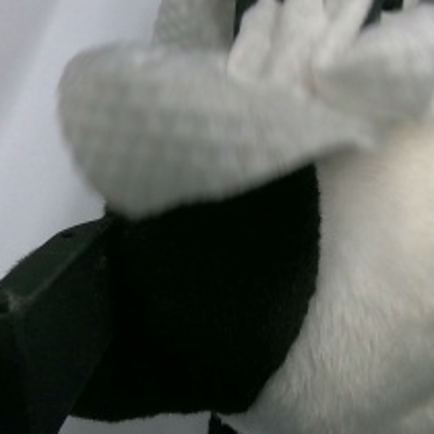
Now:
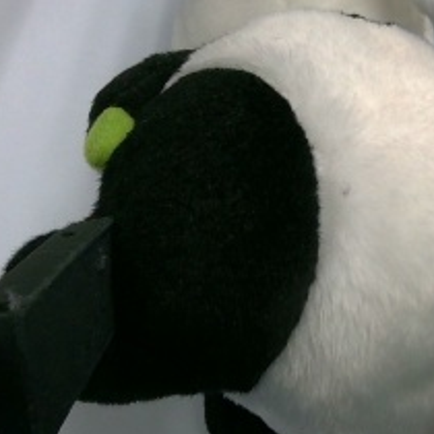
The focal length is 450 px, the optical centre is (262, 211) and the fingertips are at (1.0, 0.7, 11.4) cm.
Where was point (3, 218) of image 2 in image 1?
[18, 236]
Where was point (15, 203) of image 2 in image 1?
[30, 222]
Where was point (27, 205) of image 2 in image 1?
[44, 225]
